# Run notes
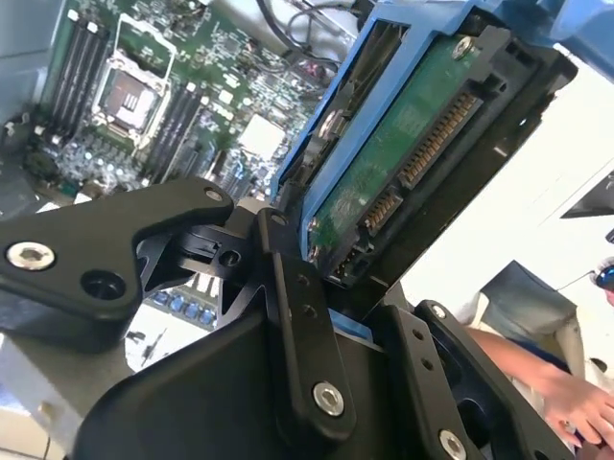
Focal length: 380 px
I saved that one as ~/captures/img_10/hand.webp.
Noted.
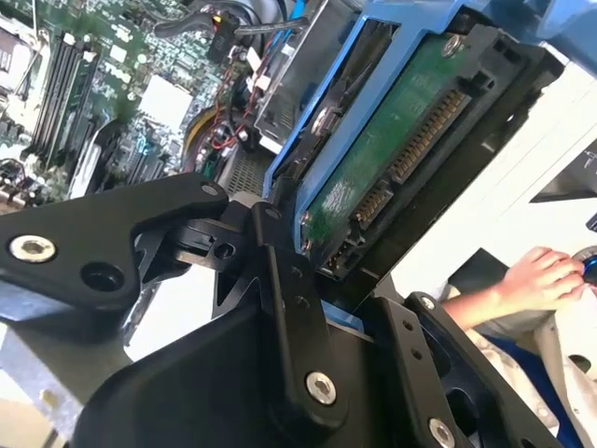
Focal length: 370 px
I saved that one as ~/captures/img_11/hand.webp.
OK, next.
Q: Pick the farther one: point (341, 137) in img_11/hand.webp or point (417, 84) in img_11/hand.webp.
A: Ranking point (341, 137) in img_11/hand.webp and point (417, 84) in img_11/hand.webp by depth, the farther comes out as point (341, 137) in img_11/hand.webp.
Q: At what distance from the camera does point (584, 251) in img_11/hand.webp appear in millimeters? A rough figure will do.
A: The distance from the camera to point (584, 251) in img_11/hand.webp is 687 mm.
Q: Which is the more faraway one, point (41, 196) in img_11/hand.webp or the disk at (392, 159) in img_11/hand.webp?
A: Of point (41, 196) in img_11/hand.webp and the disk at (392, 159) in img_11/hand.webp, the one farther from the camera is point (41, 196) in img_11/hand.webp.
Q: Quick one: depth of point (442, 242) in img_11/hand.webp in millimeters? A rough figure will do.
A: Point (442, 242) in img_11/hand.webp lies at roughly 531 mm from the camera.
